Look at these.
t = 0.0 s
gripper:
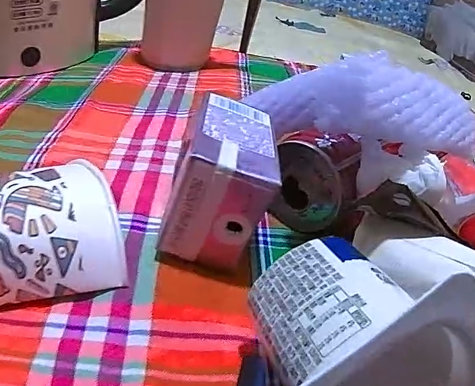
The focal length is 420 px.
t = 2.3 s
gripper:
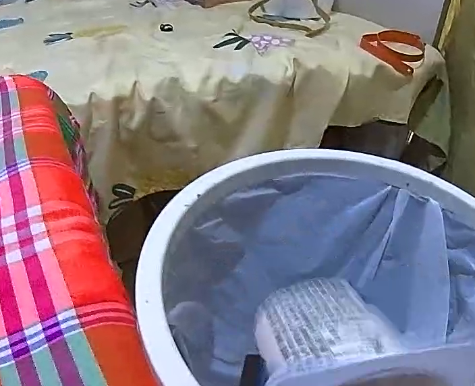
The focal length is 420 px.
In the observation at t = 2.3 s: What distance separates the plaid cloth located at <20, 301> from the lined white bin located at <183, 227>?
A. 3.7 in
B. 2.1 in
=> A
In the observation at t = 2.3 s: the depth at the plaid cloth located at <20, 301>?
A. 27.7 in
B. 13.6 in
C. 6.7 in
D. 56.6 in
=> C
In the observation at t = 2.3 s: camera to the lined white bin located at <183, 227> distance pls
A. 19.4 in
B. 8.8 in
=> B
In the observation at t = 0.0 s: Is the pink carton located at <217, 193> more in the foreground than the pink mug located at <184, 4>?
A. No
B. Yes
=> B
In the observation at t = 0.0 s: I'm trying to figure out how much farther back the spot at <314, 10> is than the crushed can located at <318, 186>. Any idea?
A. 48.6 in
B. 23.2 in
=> A
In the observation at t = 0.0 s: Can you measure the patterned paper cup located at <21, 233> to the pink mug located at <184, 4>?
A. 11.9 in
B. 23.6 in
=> A
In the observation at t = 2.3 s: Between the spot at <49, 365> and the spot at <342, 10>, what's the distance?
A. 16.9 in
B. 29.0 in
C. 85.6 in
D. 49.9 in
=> D
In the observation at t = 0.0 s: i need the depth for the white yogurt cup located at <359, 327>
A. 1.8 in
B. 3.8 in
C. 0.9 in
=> B
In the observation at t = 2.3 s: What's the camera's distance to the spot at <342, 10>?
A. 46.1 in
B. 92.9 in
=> A
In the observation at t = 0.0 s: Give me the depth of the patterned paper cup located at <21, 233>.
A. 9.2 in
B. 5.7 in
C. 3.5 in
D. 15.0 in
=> B
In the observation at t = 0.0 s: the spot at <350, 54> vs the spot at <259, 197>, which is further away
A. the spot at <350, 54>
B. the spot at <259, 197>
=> A
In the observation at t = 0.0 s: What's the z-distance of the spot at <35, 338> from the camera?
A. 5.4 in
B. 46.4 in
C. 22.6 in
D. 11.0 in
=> A
